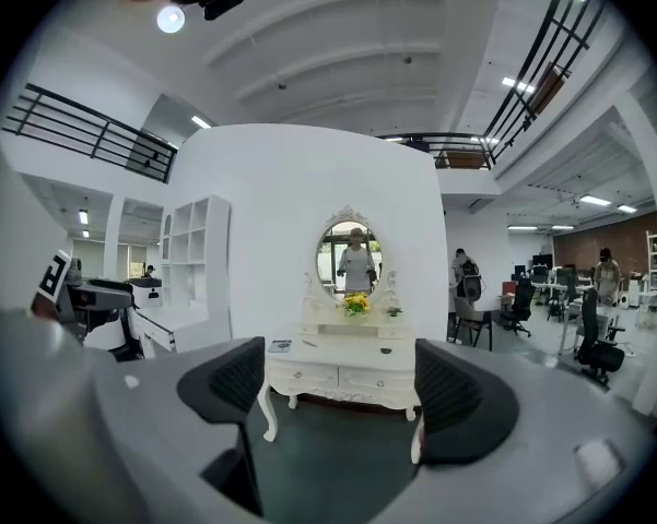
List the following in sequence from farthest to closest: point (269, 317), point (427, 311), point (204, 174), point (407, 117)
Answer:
point (407, 117) → point (204, 174) → point (269, 317) → point (427, 311)

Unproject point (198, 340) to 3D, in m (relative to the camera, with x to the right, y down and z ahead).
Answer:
(-1.118, 0.672, 1.138)

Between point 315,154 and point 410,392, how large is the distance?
169.9 centimetres

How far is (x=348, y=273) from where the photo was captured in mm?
1125

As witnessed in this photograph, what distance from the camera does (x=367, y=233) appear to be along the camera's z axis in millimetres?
1094

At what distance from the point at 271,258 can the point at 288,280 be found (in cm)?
23.8

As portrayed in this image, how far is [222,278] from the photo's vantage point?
56.73 inches

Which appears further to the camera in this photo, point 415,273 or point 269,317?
point 269,317

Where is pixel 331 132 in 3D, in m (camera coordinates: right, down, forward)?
(0.020, -1.141, 1.223)

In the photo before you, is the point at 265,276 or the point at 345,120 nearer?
the point at 265,276

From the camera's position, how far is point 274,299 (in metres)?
1.295

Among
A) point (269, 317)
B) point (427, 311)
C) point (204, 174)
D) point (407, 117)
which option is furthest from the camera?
point (407, 117)

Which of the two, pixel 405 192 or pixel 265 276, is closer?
pixel 405 192

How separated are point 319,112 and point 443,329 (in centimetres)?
577.9

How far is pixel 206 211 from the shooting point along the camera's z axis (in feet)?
4.468

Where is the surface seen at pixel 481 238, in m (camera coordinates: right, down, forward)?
(3.231, -0.484, 2.683)

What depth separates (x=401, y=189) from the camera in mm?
1045

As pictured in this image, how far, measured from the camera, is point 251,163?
1.454 metres

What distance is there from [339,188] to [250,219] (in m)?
0.853

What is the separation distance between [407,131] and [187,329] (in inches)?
264.05

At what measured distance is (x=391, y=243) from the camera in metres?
1.049

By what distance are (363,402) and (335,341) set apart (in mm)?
367

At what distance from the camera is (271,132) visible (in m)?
1.416
